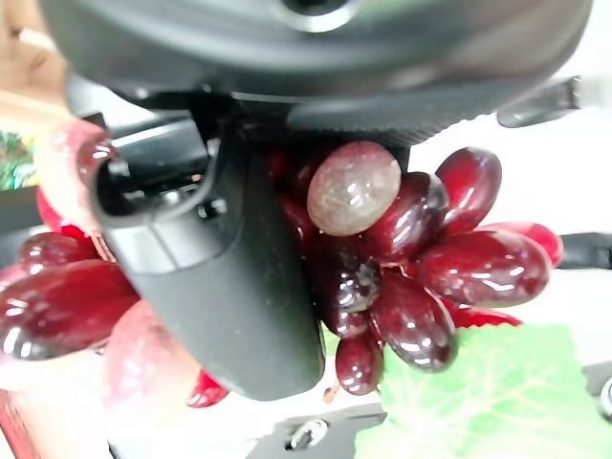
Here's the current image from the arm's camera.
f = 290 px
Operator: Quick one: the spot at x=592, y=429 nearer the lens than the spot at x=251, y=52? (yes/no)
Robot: No
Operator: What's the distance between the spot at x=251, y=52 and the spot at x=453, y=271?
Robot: 2.8 in
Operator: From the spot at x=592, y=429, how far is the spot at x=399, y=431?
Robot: 2.0 in
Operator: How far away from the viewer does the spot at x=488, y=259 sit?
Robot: 3.0 in
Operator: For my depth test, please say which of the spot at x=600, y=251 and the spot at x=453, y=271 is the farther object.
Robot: The spot at x=600, y=251
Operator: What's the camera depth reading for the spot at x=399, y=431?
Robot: 3.7 in
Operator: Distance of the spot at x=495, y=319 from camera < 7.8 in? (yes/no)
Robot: Yes
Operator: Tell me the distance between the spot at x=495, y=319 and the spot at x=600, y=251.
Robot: 24.0 in
